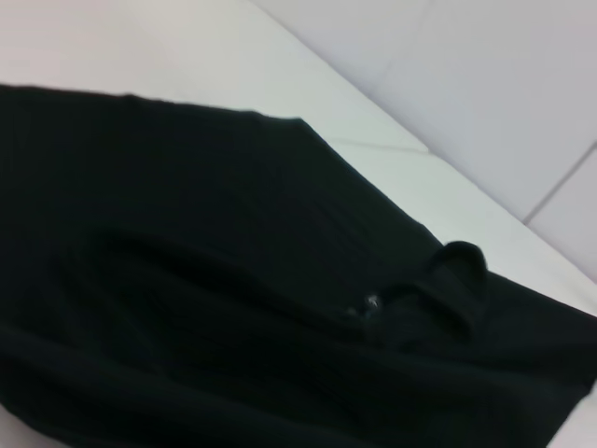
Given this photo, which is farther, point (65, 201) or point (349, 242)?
point (349, 242)

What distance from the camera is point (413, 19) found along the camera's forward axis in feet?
3.507

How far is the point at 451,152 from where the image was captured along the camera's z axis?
104.5cm

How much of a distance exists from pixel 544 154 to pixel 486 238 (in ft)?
0.863

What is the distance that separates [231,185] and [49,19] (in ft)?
0.914

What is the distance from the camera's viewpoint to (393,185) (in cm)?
74.8

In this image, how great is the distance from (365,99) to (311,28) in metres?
0.224

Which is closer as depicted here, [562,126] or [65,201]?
[65,201]

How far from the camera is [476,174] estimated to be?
3.342ft

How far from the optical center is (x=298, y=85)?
903 mm

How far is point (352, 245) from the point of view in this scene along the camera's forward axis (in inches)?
19.71

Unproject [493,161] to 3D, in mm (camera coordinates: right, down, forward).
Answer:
(352, -117, 1000)

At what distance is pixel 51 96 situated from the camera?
17.41 inches

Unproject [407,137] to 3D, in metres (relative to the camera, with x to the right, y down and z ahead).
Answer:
(0.206, -0.162, 1.020)

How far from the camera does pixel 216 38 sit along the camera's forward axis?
866 mm

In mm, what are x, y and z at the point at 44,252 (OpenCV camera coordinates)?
(-132, 13, 306)

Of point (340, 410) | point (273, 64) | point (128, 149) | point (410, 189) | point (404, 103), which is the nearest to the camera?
point (340, 410)

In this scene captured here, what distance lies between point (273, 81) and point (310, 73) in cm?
19.5

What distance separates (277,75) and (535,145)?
446 millimetres

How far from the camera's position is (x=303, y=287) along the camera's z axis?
0.415 metres

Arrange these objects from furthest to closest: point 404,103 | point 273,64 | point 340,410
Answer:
point 404,103 → point 273,64 → point 340,410

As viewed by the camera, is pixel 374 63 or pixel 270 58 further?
pixel 374 63

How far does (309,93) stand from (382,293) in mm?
512
